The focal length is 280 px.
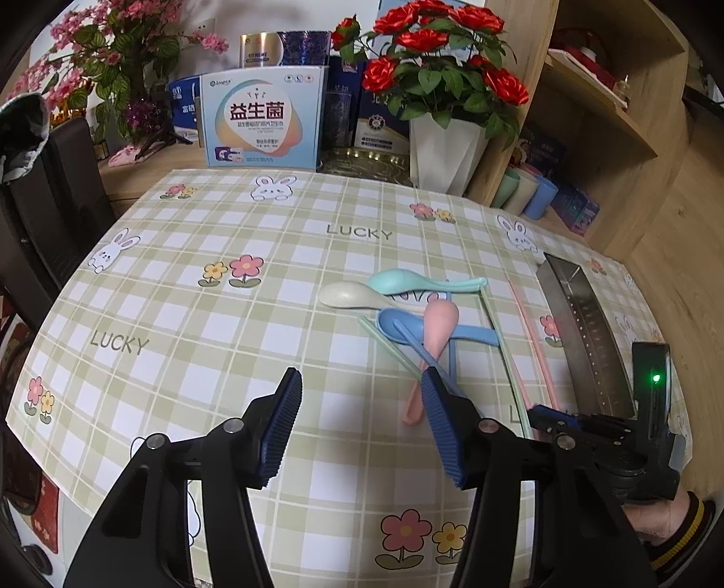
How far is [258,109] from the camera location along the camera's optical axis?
44.8 cm

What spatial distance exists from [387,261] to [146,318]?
30.1cm

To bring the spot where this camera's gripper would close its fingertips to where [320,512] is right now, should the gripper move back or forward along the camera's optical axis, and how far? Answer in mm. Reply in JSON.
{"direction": "forward", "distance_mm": 34}

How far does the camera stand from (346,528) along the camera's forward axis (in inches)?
6.23

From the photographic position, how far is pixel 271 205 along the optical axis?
404 millimetres

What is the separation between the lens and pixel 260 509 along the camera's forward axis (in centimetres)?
15.8

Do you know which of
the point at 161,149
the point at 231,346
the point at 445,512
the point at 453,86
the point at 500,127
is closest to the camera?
the point at 445,512

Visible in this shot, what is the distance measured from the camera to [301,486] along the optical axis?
17.7 centimetres

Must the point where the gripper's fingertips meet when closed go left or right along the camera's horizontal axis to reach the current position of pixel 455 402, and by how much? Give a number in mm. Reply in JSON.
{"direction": "right", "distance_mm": 35}

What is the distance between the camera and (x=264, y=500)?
6.44 inches

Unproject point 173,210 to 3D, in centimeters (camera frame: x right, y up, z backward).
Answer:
(-31.1, 15.2, -37.2)

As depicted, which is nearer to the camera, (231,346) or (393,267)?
(231,346)

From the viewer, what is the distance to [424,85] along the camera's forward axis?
292 millimetres

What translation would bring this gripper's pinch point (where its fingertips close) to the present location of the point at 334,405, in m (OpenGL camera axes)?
(-0.022, -0.054, -0.095)

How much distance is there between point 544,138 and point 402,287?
2.404ft

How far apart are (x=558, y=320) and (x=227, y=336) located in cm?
41.8

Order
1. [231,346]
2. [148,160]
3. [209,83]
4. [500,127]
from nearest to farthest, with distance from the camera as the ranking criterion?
[231,346] → [500,127] → [209,83] → [148,160]

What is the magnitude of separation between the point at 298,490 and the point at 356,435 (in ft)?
0.221

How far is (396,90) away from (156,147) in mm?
774

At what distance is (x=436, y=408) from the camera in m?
0.097

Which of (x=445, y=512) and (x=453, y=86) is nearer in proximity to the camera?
(x=445, y=512)

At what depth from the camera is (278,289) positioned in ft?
0.977

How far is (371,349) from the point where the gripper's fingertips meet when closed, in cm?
13.7

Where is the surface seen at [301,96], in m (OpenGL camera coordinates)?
(-0.115, 0.403, -0.431)

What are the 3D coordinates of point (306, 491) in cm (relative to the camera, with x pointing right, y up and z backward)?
(-4.1, -14.6, -17.4)

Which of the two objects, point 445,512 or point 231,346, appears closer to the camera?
point 445,512

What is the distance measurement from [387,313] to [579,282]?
36.5 centimetres
